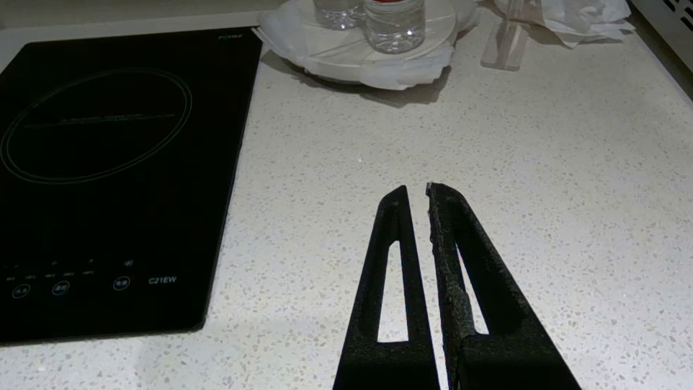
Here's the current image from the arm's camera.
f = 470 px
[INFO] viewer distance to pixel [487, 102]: 47.9 centimetres.
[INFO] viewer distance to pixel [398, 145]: 44.8 centimetres.
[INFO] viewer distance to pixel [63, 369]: 33.0 centimetres.
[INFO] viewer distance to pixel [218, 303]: 35.0 centimetres.
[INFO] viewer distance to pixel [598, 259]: 33.9 centimetres.
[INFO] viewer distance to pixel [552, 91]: 48.2 centimetres.
